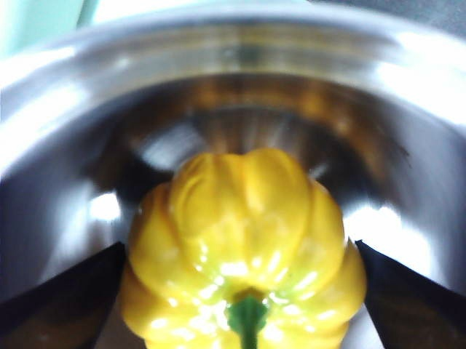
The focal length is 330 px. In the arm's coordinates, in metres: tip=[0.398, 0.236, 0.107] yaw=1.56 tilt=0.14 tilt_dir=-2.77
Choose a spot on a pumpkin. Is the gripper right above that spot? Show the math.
Pumpkin: at (245, 247)
Going straight down, the gripper lands at: (241, 252)
Offset right in the picture ≈ 0.002 m
Offset up in the picture ≈ 0.020 m
Picture right, in the arm's axes = (cos(yaw), sin(yaw)) = (cos(1.56), sin(1.56)) = (0.011, 1.000)
Picture up, in the arm's axes = (-sin(yaw), cos(yaw)) = (-1.000, 0.011)
Move = offset right × picture right + offset up × picture up = 0.002 × (0.011, 1.000) + 0.020 × (-1.000, 0.011) = (-0.020, 0.002) m
Target = tip + move = (0.398, 0.236) + (-0.020, 0.002) = (0.378, 0.238) m
Length of the move = √((-0.020)² + 0.002²) = 0.02010 m
Lined up (within 0.02 m)? 0.02010 ≥ 0.02, so no
